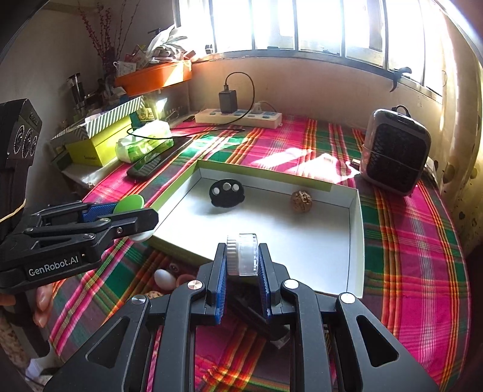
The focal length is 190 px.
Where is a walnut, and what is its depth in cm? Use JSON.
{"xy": [301, 200], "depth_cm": 22.0}
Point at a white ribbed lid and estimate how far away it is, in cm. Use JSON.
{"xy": [242, 247], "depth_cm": 10.4}
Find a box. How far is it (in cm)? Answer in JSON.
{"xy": [319, 245], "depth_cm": 19.5}
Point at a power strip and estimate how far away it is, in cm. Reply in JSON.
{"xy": [210, 116], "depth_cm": 50.0}
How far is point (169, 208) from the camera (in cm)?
24.3
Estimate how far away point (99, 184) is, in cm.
33.0
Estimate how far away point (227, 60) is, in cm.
48.8
